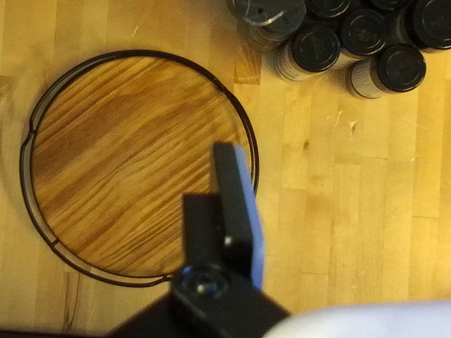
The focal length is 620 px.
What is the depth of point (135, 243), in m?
0.645
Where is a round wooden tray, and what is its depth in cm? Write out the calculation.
Location: (130, 118)
Endpoints: (50, 245), (210, 74)
Apparent span = sqrt((210 - 50)^2 + (245 - 74)^2) = 234 px
Actual span ≈ 24.4 cm
Distance = focal length * actual span / apparent span = 620 * 24.4 / 234 = 64.6 cm
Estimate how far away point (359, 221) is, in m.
0.667
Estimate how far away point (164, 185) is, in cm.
64.5
